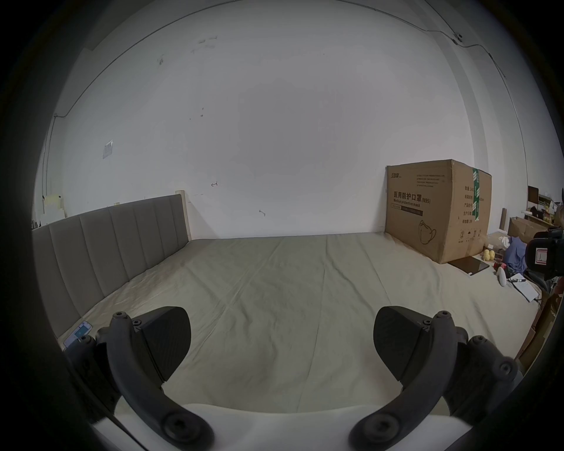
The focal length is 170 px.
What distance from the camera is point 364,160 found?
3.323 ft

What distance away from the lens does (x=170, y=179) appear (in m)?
1.063

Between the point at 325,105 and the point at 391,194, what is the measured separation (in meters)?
0.773

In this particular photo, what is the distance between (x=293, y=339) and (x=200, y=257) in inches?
27.16

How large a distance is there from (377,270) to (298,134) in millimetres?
917

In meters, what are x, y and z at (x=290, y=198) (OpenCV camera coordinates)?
(0.057, -0.184, 1.093)

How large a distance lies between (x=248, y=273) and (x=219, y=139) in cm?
91.0

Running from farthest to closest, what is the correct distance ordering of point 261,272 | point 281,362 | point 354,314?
point 261,272, point 354,314, point 281,362

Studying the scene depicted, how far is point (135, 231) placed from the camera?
613 mm

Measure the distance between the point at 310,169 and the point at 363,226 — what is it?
56.2cm

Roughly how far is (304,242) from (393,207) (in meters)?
0.682

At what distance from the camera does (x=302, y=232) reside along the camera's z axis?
3.753 feet

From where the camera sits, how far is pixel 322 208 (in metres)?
1.105

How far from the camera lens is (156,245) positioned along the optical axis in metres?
0.757

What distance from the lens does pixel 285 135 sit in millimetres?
991

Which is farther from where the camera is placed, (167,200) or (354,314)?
(167,200)

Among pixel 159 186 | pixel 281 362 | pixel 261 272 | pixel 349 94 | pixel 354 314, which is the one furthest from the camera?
pixel 159 186

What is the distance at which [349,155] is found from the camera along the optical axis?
3.312ft

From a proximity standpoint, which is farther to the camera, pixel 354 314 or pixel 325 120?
pixel 325 120

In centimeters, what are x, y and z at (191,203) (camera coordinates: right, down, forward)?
(-67.2, -16.4, 111.1)

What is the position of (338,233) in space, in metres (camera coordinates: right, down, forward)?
(0.390, 0.053, 1.111)

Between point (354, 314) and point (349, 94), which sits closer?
point (354, 314)

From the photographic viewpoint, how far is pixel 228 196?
1097 millimetres
